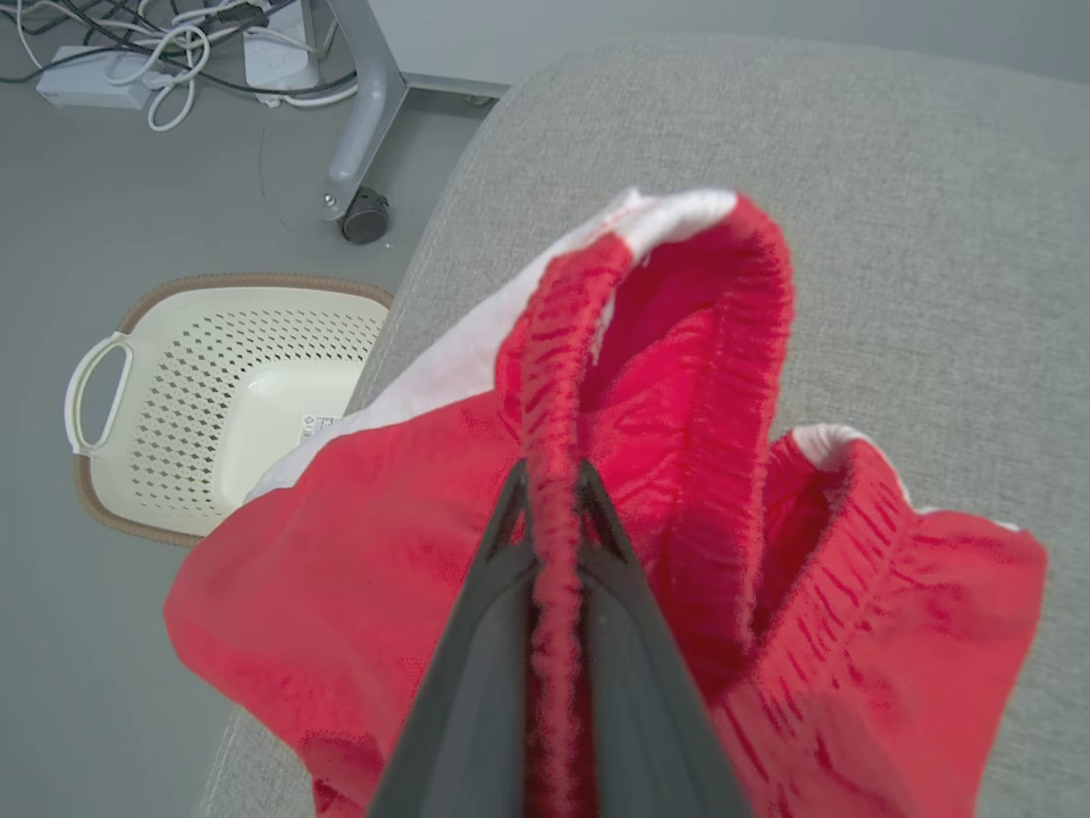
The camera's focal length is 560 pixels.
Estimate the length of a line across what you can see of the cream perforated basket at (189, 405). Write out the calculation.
Actual size ≈ 27.9 cm
Endpoints: (82, 501), (329, 280)
Apparent size = √((329 - 82)² + (501 - 280)²) = 331 px
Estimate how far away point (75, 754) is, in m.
0.571
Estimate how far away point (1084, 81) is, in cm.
41.6
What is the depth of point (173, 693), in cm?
57.7
